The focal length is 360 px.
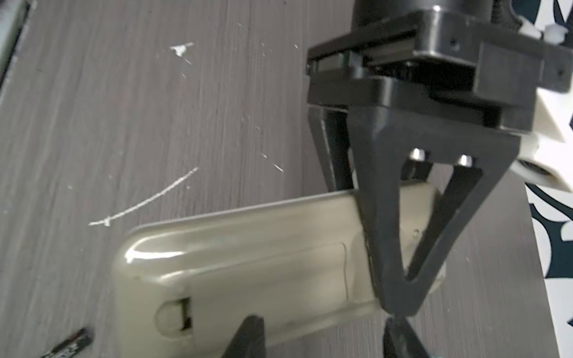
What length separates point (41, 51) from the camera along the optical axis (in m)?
0.260

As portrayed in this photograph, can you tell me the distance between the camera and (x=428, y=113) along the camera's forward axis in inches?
4.54

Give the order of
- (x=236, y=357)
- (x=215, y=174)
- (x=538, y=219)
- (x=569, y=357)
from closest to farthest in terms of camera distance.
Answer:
(x=236, y=357), (x=215, y=174), (x=569, y=357), (x=538, y=219)

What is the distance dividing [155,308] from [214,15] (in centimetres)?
28.0

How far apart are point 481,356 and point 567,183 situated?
35.6 centimetres

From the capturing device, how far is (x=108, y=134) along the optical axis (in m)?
0.272

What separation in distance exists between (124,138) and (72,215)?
57 millimetres

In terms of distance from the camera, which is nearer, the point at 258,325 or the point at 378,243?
the point at 258,325

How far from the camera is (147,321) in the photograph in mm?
125

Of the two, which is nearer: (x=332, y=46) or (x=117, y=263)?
(x=117, y=263)

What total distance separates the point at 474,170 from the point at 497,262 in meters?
0.454

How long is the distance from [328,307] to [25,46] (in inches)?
10.06

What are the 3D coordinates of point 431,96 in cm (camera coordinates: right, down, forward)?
(4.9, -2.6, 11.4)

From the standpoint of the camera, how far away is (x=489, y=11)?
125 millimetres

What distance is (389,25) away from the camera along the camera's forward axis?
10.8 cm

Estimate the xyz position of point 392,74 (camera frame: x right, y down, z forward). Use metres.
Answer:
(0.039, -0.035, 0.125)

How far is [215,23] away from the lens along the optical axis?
1.100 feet

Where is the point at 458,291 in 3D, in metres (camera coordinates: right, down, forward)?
(0.214, 0.128, 0.447)

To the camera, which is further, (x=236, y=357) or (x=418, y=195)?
(x=418, y=195)

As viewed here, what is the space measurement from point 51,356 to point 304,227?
0.592 feet

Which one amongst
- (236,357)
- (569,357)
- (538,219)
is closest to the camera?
(236,357)

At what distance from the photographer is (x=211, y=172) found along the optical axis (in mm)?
307

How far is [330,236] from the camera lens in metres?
0.138
